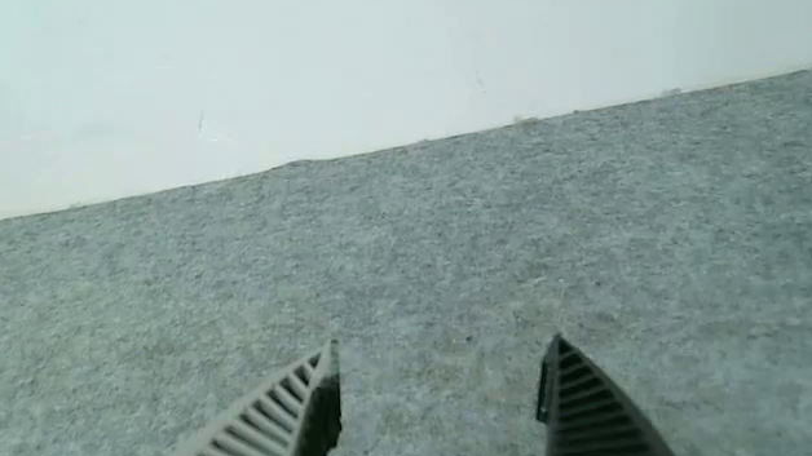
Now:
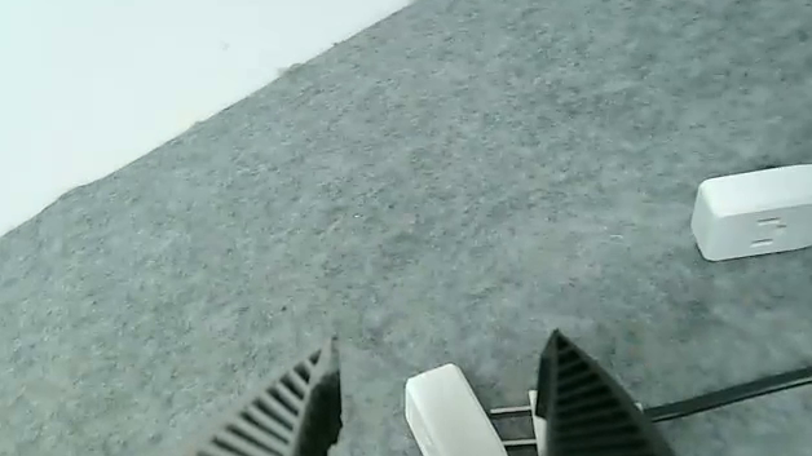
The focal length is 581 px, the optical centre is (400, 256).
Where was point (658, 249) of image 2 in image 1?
out of view
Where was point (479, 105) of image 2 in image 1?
[714, 218]
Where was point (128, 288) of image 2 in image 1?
[328, 265]
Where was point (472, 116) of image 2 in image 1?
[704, 227]
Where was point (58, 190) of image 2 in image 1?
[289, 158]
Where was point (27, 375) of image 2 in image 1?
[224, 305]
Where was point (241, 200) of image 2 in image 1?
[449, 224]
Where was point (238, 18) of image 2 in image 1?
[501, 63]
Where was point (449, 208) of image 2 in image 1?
[659, 308]
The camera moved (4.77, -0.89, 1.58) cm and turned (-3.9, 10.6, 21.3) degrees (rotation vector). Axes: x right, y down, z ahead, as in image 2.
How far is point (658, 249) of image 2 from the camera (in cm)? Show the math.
Same point in image 1: out of view, so can't triangulate
Depth by eye ~ 24.6 cm
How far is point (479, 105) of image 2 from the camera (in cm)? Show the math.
Same point in image 1: (714, 218)
Lens distortion: small
With the camera's turn undone = (714, 218) rotated by (3.9, -10.6, -21.3) degrees = (552, 97)
Shift in x = 552 - 479 = 73 px
Pixels from centre = 552 - 400 = 152 px
Depth = (focal length * move right - pixels from centre * move ahead) / shift = (581 * 4.77 - 152 * 1.58) / 73 = (2771.37 - 240.16) / 73 = 2531.21 / 73 = 34.7 cm
